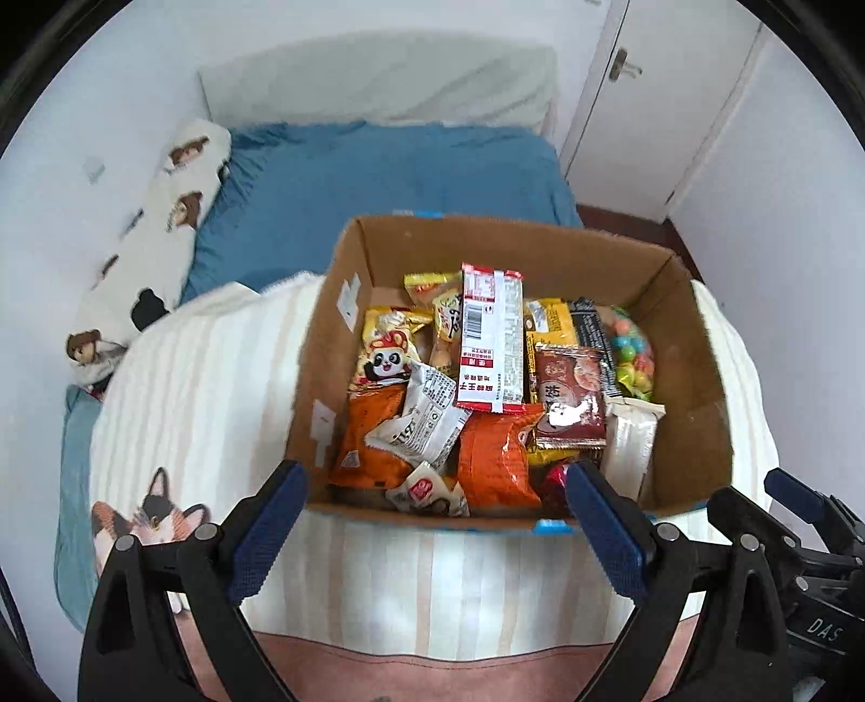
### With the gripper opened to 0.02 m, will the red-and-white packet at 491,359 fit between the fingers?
No.

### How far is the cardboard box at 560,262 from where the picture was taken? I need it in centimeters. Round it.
31 cm.

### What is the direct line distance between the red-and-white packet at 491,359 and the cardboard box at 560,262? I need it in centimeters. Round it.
13 cm.

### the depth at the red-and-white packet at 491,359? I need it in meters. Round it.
0.28 m.

